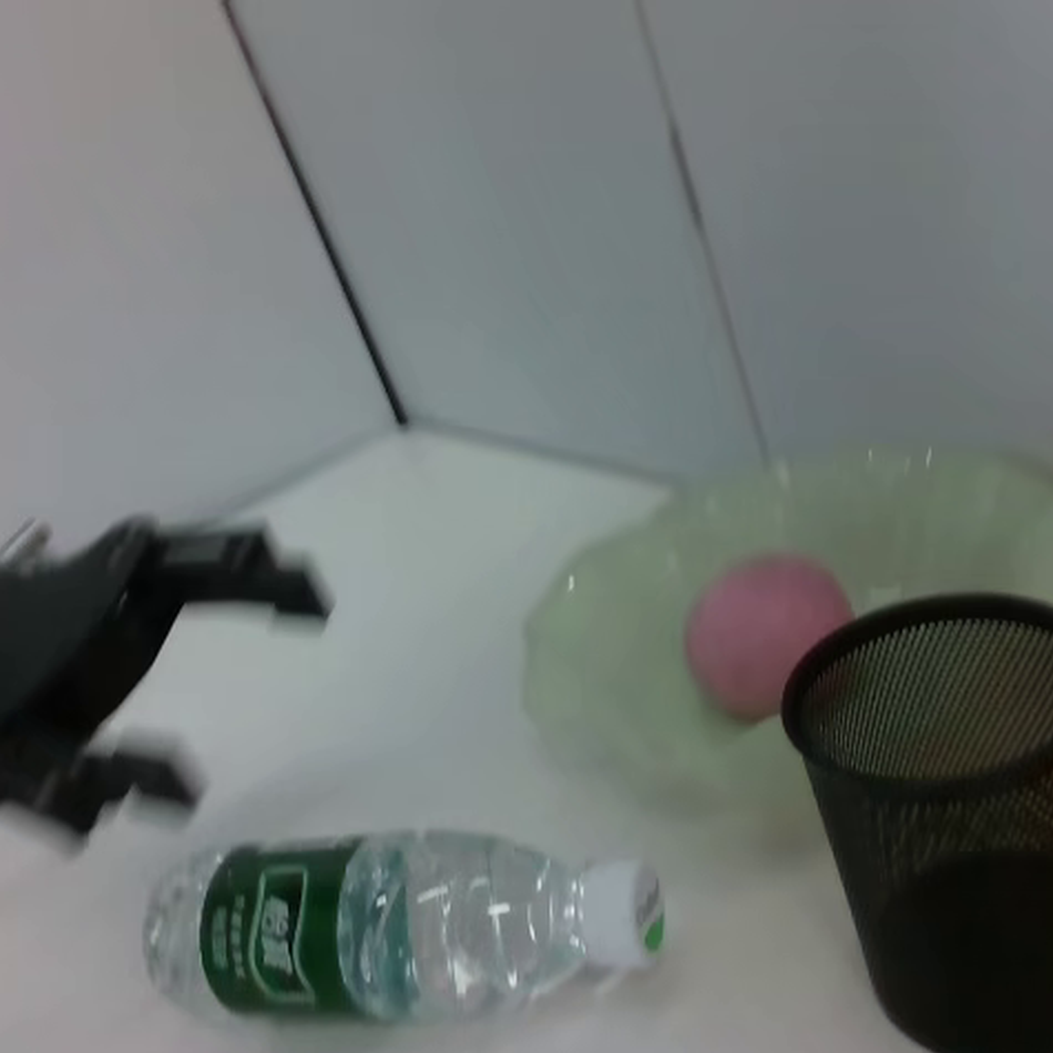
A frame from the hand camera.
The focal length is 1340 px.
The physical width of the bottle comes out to 6.0 cm.
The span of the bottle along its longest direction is 18.3 cm.
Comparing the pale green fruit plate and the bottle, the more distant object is the pale green fruit plate.
